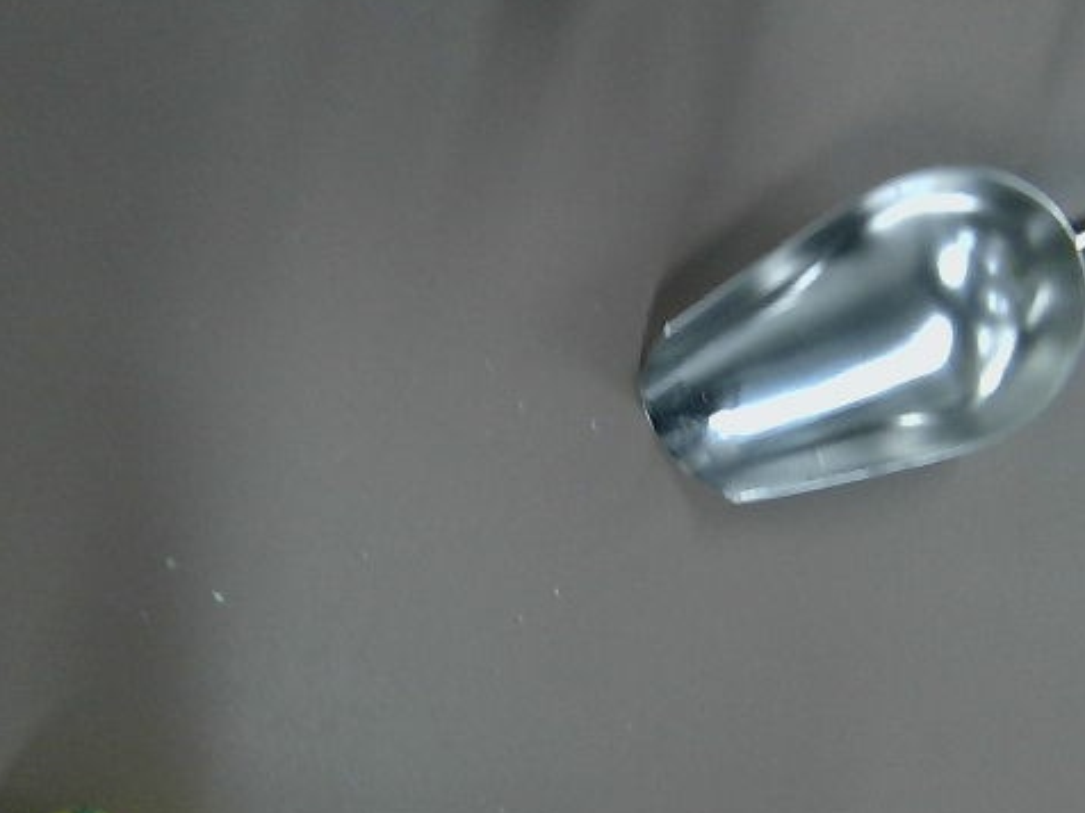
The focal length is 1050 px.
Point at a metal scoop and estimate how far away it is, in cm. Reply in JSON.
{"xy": [912, 329], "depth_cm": 36.4}
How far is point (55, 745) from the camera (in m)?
0.371
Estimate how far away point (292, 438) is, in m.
0.378
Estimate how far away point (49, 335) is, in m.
0.359
